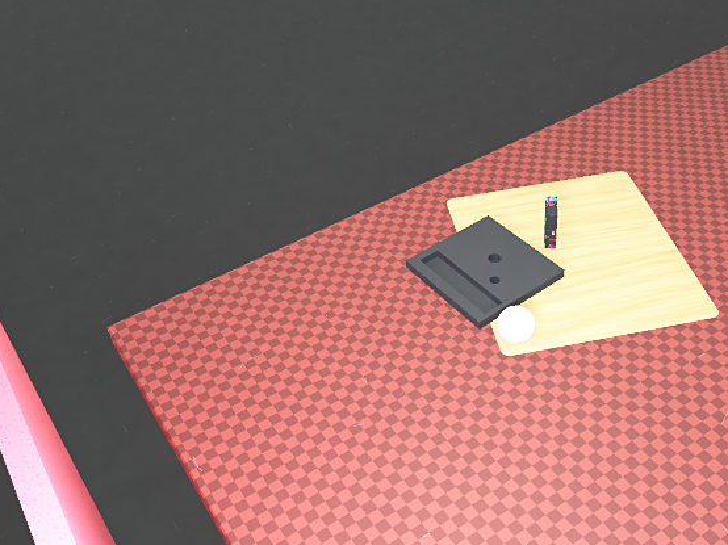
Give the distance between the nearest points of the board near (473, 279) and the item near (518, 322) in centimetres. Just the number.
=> 1.7
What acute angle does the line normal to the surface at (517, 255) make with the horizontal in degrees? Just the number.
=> 90
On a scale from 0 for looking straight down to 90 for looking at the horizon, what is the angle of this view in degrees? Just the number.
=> 48
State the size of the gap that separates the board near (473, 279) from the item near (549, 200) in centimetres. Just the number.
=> 1.8
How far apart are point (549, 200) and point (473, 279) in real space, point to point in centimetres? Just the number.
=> 14.1
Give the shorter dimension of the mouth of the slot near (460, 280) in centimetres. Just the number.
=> 2.8
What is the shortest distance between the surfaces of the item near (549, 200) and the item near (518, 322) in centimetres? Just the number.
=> 13.7
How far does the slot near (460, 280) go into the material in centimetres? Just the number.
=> 1.0
